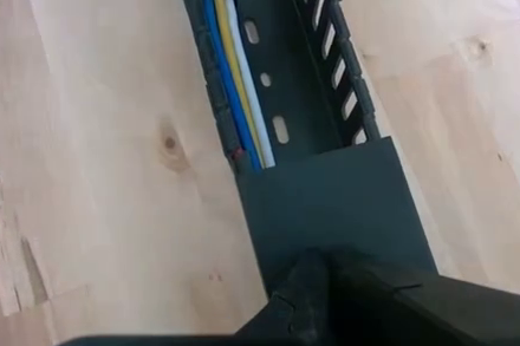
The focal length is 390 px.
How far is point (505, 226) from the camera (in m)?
0.17
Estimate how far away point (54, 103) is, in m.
0.17
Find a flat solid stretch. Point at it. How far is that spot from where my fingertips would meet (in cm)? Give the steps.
Where the fingertips would meet: at (325, 258), depth ≈ 10.9 cm
Flat solid stretch: at (335, 203), depth ≈ 11.1 cm
Forward = object depth - fingertip depth = 11.1 - 10.9 = 0.2 cm
Right of the fingertips ≈ 0.3 cm
Down from the fingertips ≈ -1.5 cm
Straight-line distance = √(forward² + right² + down²) = √(0.2² + 0.3² + (-1.5)²) = 1.5 cm
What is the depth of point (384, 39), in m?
0.18
